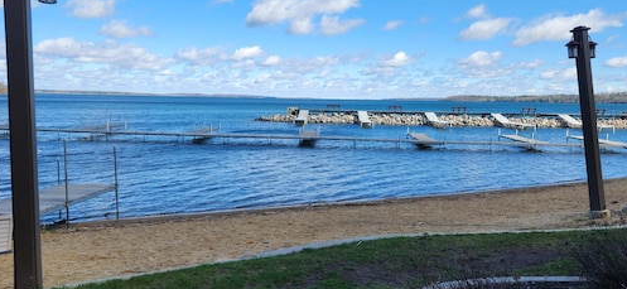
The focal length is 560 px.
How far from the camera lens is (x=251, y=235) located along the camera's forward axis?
9.95 metres

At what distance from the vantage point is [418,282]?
4822 millimetres

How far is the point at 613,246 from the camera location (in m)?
4.47

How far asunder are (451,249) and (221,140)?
3625 cm

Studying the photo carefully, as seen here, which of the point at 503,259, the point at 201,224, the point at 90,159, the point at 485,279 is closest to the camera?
the point at 485,279

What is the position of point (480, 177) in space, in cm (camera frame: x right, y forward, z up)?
(683, 2321, -135)

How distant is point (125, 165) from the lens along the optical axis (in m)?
25.1

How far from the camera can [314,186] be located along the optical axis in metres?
19.8

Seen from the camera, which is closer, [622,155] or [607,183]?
[607,183]

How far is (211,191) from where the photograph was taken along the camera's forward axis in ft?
59.9

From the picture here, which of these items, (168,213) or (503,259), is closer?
(503,259)

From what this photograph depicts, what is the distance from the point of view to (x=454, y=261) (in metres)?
5.80

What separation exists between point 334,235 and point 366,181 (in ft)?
38.4

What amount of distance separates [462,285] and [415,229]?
22.4 ft

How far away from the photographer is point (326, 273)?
5.55m

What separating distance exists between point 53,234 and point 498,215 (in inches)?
363

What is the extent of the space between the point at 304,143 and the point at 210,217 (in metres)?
26.1

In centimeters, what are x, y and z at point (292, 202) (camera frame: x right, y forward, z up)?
(-64, 1643, -172)

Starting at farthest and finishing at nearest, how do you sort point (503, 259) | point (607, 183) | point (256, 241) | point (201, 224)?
point (607, 183) > point (201, 224) > point (256, 241) > point (503, 259)

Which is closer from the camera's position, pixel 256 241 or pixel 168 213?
pixel 256 241

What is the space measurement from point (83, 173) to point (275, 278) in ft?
65.4

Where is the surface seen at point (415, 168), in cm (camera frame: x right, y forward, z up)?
(476, 2621, -112)

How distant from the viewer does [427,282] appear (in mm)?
3905
